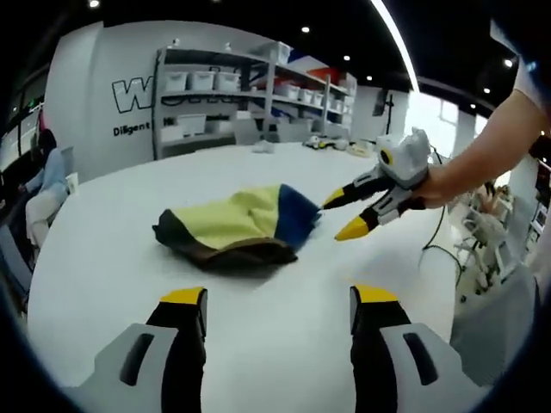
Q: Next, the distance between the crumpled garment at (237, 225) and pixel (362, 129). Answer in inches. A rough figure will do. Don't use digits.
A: Two hundred twenty-one inches.
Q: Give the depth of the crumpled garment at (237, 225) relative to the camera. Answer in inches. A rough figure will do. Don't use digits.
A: Twelve inches.
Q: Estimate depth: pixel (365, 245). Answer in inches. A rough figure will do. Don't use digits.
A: Thirteen inches.
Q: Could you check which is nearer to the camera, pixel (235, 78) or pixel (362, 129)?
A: Pixel (235, 78).
